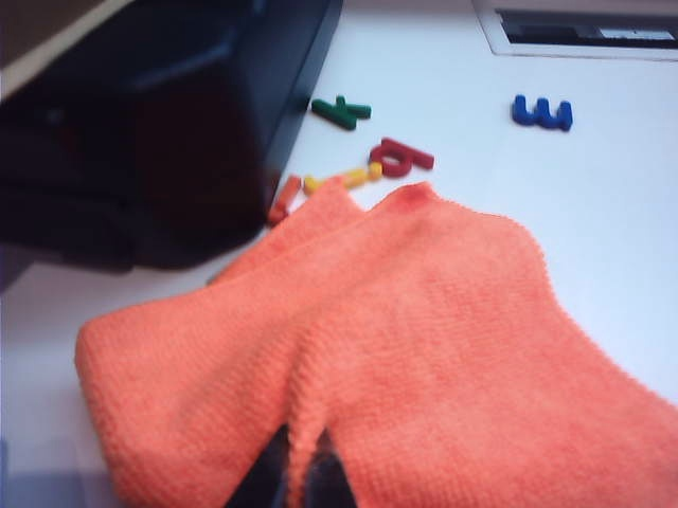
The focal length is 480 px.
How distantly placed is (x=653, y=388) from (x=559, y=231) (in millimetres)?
80

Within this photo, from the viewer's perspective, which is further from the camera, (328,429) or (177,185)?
(177,185)

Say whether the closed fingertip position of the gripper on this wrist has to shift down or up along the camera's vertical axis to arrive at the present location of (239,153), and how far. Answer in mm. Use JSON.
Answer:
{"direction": "up", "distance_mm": 76}

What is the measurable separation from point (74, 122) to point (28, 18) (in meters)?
0.031

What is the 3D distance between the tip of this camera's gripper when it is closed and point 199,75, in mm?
116

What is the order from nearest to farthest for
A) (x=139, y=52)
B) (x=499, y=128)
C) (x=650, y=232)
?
(x=139, y=52)
(x=650, y=232)
(x=499, y=128)

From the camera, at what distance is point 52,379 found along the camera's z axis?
17.7 centimetres

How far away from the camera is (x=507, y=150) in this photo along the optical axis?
0.268 meters

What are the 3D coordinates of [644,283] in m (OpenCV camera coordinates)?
(0.129, 0.012, 0.211)

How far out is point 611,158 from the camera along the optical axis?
0.871 feet

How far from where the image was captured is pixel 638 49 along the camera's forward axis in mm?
346

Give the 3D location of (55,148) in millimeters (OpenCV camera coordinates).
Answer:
(-92, -34, 153)

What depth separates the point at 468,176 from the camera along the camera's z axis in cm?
25.3

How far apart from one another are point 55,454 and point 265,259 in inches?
3.80

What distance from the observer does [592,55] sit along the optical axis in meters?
0.337

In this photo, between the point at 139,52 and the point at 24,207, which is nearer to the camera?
the point at 139,52

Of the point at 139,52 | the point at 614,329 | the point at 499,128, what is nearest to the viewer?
the point at 139,52

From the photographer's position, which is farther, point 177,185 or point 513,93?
point 513,93

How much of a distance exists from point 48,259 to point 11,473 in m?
0.091

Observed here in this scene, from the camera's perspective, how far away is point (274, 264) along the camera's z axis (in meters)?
0.189

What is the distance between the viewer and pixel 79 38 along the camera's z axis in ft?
0.504

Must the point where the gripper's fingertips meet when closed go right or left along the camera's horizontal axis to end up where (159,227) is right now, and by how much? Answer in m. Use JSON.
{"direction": "left", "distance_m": 0.062}

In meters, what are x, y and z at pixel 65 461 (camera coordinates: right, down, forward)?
(-0.093, 0.068, 0.159)

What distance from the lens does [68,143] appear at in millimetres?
151

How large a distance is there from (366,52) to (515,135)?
4.85 inches

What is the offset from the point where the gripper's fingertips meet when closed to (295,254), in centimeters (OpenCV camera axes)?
(-1.2, -3.8, 9.6)

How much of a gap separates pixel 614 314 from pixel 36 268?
245 mm
